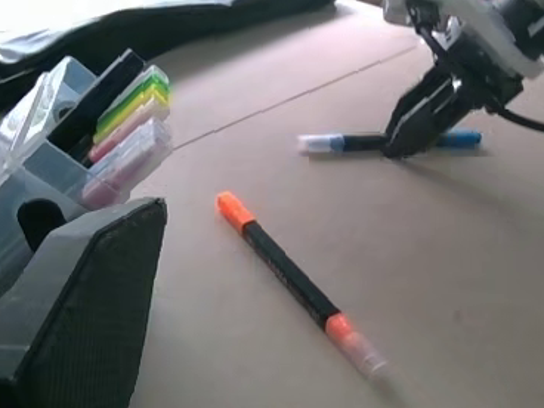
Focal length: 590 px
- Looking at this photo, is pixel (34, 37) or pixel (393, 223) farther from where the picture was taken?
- pixel (34, 37)
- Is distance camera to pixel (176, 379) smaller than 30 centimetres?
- yes
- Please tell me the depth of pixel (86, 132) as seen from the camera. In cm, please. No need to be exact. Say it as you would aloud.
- twenty-two centimetres
